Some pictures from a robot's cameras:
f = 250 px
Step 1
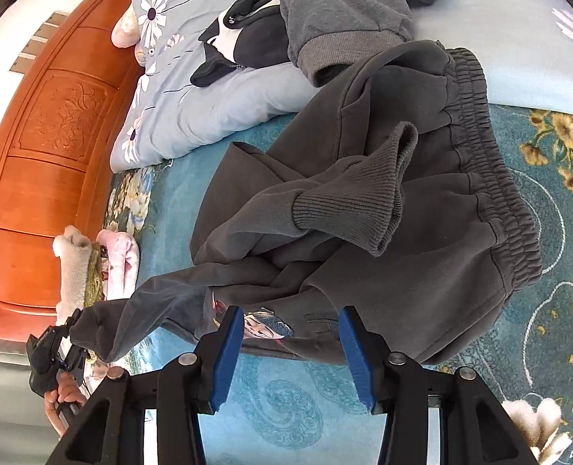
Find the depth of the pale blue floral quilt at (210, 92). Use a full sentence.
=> The camera is separated from the pale blue floral quilt at (210, 92) by 36.6 centimetres.
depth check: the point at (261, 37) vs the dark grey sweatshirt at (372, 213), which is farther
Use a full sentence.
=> Of the two, the point at (261, 37) and the dark grey sweatshirt at (372, 213), the farther is the point at (261, 37).
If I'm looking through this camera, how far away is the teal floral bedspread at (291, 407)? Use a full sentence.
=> The camera is separated from the teal floral bedspread at (291, 407) by 23.3 centimetres.
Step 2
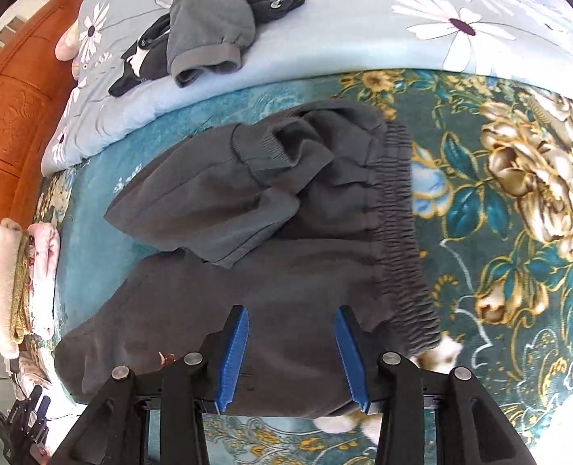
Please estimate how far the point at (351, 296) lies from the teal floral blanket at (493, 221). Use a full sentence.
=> The segment joining the point at (351, 296) and the teal floral blanket at (493, 221) has a length of 16.9 centimetres.
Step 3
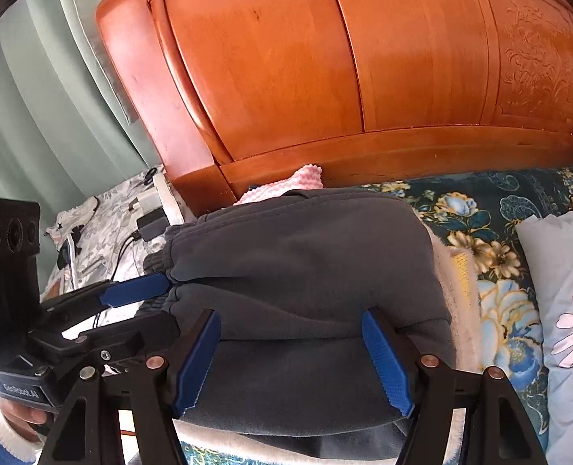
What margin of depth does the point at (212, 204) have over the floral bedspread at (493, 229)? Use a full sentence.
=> From the viewpoint, the point at (212, 204) is farther than the floral bedspread at (493, 229) by approximately 26.7 centimetres.
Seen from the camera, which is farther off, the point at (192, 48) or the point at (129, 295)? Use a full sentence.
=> Looking at the point at (192, 48) and the point at (129, 295), the one further back is the point at (192, 48).
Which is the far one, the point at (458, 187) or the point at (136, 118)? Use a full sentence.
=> When the point at (458, 187) and the point at (136, 118) are compared by camera distance, the farther is the point at (136, 118).
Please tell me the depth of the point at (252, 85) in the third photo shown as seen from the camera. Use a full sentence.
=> The distance between the lens and the point at (252, 85) in the third photo shown is 36.6 centimetres.
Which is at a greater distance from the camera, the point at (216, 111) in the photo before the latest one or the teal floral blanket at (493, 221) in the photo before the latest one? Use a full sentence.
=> Of the point at (216, 111) in the photo before the latest one and the teal floral blanket at (493, 221) in the photo before the latest one, the more remote from the camera is the point at (216, 111) in the photo before the latest one.
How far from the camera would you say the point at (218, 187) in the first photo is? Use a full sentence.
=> The depth of the point at (218, 187) in the first photo is 27.2 centimetres.
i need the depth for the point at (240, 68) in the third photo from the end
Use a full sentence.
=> From the lens, the point at (240, 68) in the third photo from the end is about 34.2 centimetres away.
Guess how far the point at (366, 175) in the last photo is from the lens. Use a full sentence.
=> The camera sees the point at (366, 175) in the last photo at a depth of 49.4 centimetres.
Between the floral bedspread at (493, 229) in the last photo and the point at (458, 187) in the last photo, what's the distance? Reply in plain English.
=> Straight-line distance, the floral bedspread at (493, 229) in the last photo to the point at (458, 187) in the last photo: 11.5 centimetres.
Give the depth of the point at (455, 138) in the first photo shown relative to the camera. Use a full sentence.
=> The distance from the camera to the point at (455, 138) in the first photo shown is 16.1 centimetres.
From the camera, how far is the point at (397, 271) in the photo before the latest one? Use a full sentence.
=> The range from the camera to the point at (397, 271) in the photo before the latest one is 18.2 centimetres.
